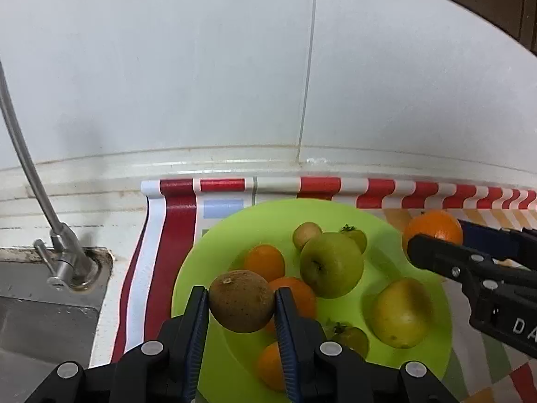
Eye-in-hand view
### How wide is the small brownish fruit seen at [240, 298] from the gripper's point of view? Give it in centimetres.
2.7 centimeters

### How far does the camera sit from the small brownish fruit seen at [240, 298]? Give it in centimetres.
11.0 centimeters

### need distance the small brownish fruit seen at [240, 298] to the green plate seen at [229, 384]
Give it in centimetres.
8.1 centimeters

